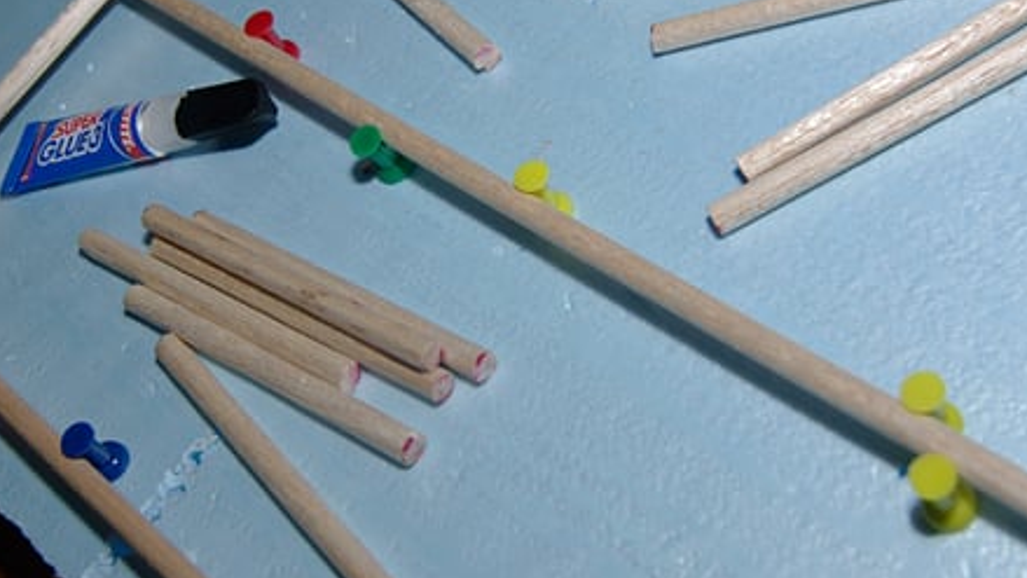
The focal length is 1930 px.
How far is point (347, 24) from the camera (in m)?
0.565
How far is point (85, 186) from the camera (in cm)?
57.8
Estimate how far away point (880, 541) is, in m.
0.438
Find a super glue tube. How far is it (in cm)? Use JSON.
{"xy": [139, 134], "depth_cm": 56.0}
